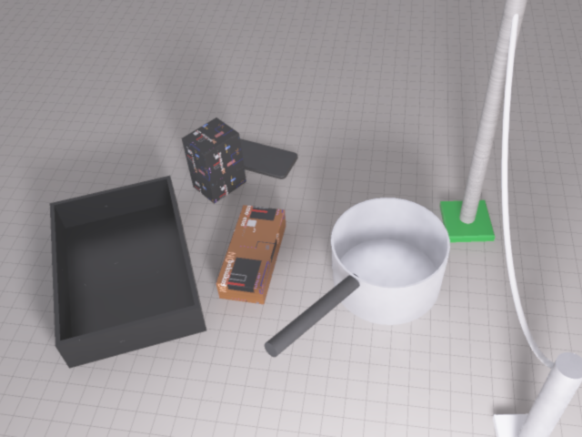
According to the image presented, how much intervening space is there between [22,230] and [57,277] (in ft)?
0.652

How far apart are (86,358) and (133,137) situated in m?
0.495

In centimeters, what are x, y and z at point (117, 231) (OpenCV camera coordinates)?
(-29.4, 2.2, 107.8)

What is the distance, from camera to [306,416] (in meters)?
0.841

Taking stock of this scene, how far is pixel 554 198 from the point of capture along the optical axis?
3.535 ft

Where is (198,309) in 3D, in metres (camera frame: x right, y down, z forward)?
(-0.130, 0.128, 0.895)

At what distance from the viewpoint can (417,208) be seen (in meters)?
0.958

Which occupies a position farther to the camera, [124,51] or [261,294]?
[124,51]

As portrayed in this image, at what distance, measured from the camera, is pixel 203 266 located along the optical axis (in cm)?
102.1

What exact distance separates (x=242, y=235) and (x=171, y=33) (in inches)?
27.69

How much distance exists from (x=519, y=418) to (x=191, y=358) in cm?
45.1

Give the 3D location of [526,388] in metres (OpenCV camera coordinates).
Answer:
(0.318, 0.229, 0.851)

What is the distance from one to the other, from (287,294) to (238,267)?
87 mm

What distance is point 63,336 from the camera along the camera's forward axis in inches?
35.15

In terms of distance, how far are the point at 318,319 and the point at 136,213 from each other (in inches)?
17.21

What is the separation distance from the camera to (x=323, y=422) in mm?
834

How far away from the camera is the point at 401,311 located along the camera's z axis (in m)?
0.903

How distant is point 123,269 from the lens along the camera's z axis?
1023 mm

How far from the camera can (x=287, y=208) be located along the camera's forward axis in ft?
3.595
